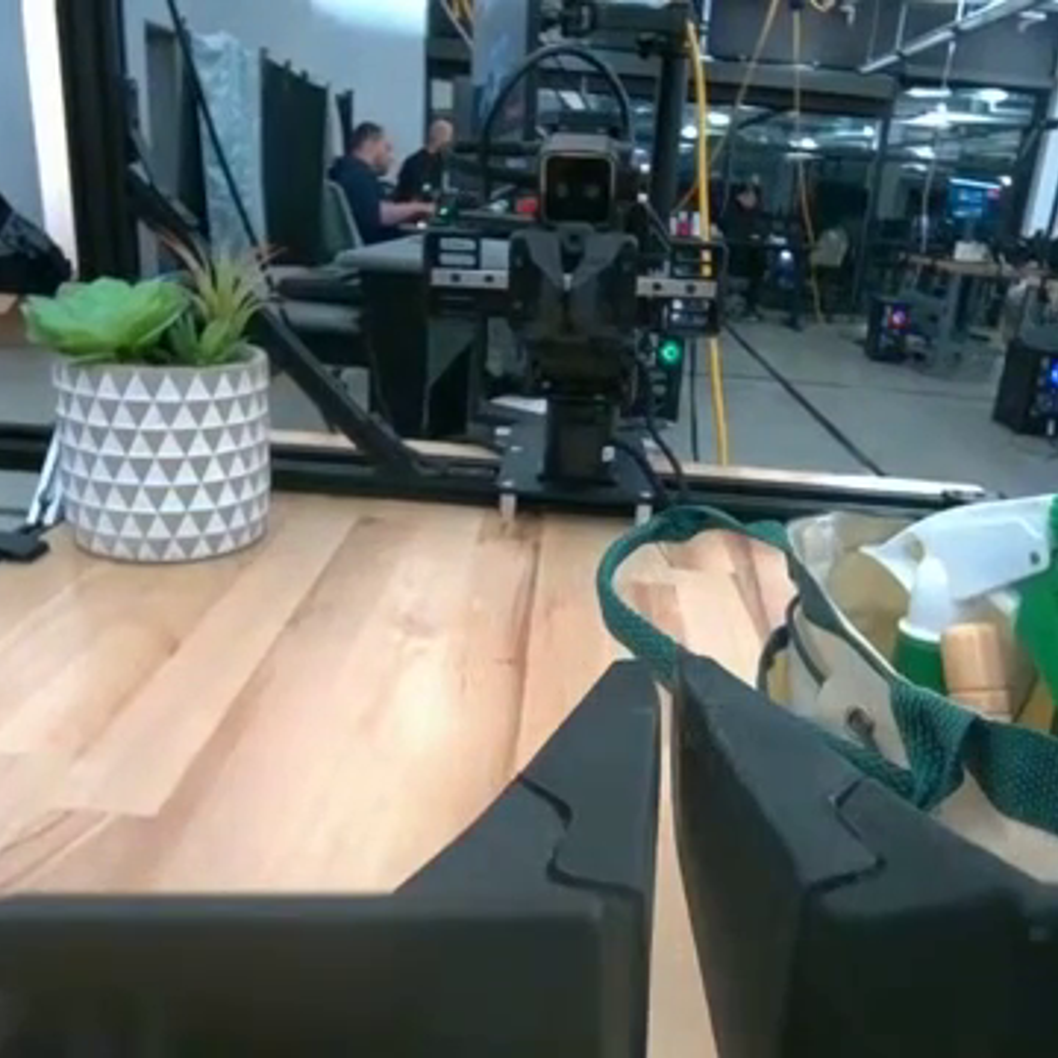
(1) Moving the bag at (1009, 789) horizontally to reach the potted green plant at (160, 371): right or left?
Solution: left
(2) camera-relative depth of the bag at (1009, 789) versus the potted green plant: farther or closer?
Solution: closer
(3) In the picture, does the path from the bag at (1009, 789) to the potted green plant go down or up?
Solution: up
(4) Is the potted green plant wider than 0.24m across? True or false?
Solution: false
